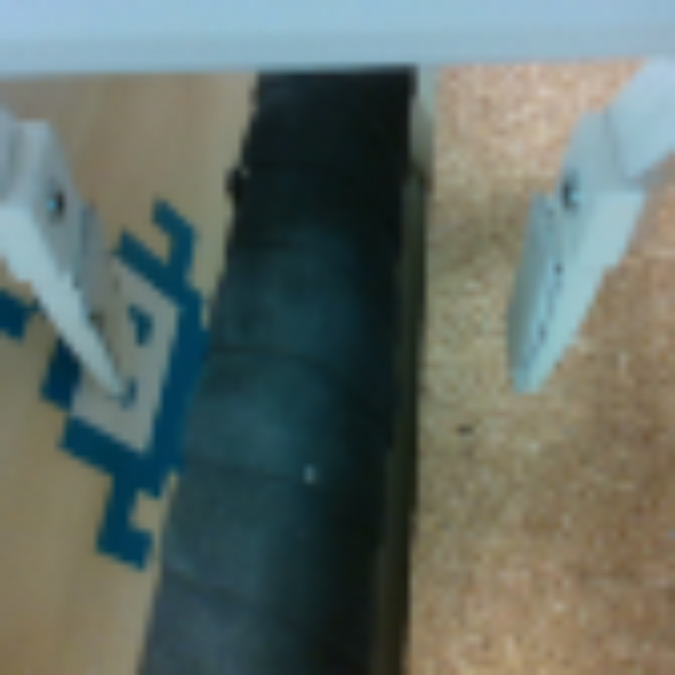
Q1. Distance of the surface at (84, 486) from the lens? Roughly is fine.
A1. 17 centimeters

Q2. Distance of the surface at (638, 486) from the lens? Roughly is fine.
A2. 24 centimeters

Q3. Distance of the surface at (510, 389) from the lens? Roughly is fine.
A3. 26 centimeters

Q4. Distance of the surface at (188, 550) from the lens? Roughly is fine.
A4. 11 centimeters

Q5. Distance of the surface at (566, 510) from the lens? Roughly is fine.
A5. 24 centimeters

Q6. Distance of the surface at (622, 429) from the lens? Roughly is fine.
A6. 25 centimeters

